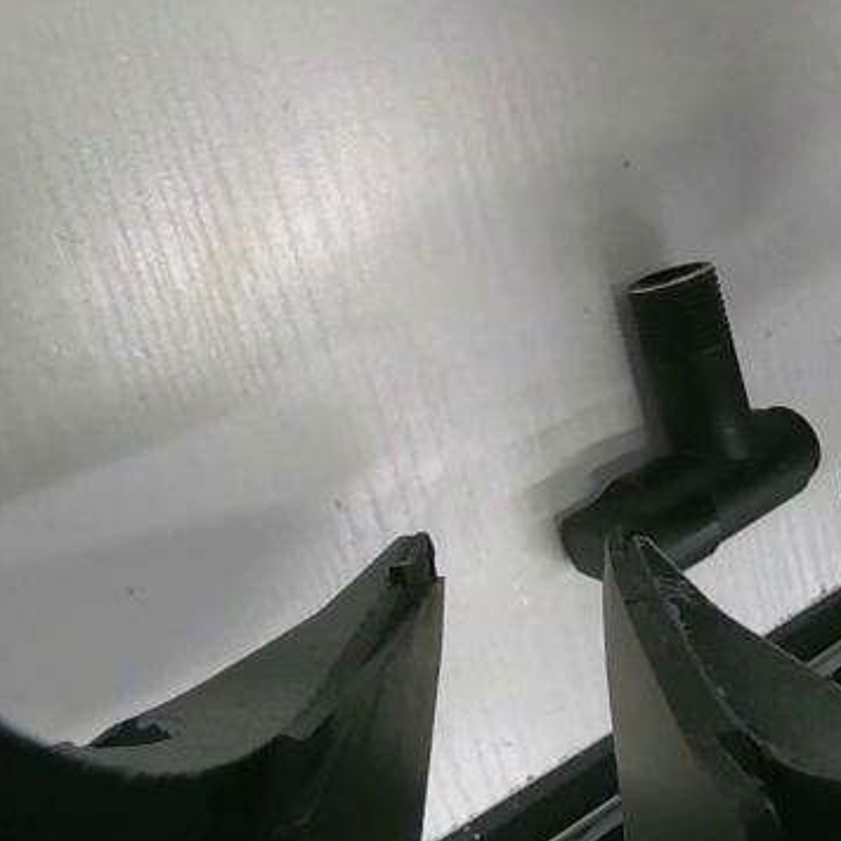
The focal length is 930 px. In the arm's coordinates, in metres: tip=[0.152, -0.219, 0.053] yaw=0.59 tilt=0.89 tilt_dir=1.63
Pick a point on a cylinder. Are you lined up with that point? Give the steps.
Cylinder: at (702, 405)
Spot straight below the gripper: (399, 502)
Offset right in the image ≈ 0.065 m
Offset up in the image ≈ 0.018 m
Image right, in the arm's axes = (cos(yaw), sin(yaw)) = (cos(0.59), sin(0.59)) = (0.831, 0.556)
Image up, in the arm's axes = (-sin(yaw), cos(yaw)) = (-0.556, 0.831)
Move = offset right * image right + offset up * image up = 0.065 * (0.831, 0.556) + 0.018 * (-0.556, 0.831) = (0.044, 0.051) m
Goal = tip + move = (0.152, -0.219) + (0.044, 0.051) = (0.196, -0.168) m
Distance to move = sqrt(0.044^2 + 0.051^2) = 0.067 m
Lined up (within 0.02 m)? 0.067 >= 0.02, so no
